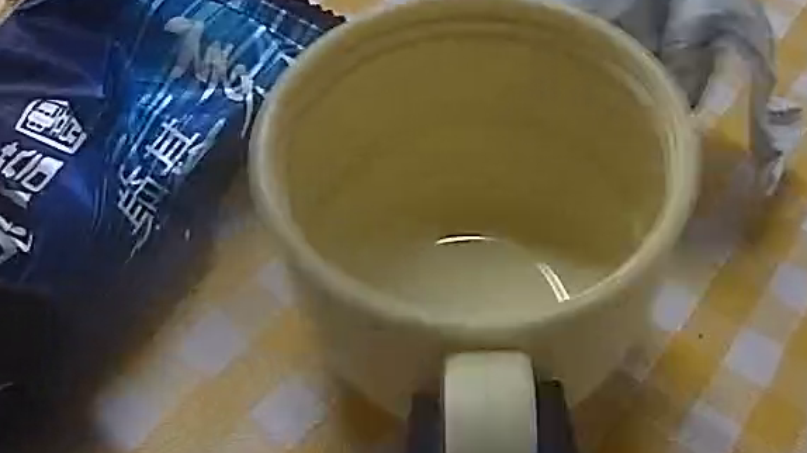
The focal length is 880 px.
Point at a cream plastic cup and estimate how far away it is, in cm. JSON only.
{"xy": [474, 176], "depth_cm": 17.1}
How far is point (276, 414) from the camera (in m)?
0.16
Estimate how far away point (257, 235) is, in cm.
18.1
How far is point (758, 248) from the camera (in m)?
0.20
